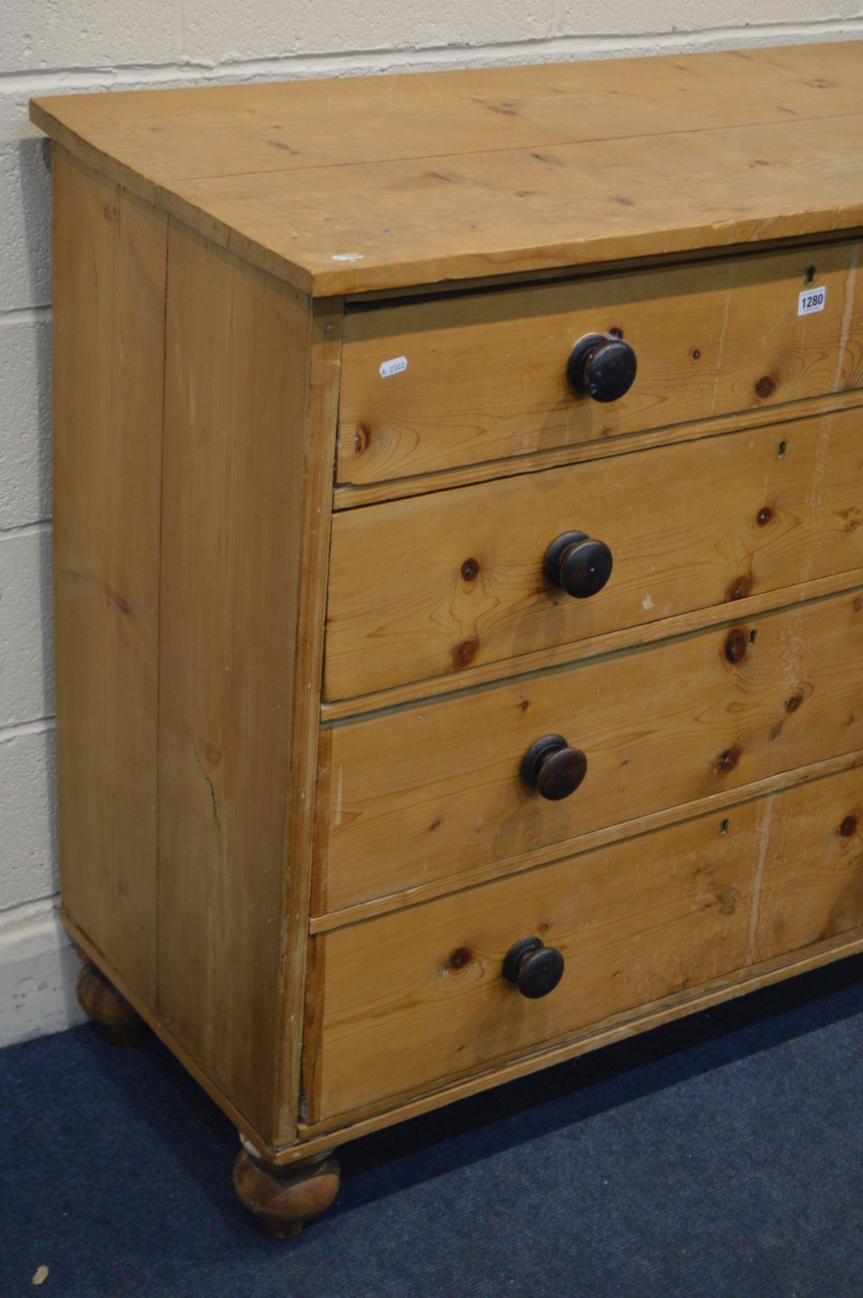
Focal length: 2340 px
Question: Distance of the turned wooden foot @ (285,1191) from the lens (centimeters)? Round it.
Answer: 241

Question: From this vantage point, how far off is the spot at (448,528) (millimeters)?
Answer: 2143

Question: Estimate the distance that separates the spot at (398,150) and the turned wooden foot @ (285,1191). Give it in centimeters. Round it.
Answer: 106

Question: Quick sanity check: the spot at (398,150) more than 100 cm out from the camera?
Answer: yes

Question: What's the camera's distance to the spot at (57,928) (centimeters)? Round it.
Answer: 272

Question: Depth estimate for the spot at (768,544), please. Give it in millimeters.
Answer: 2378

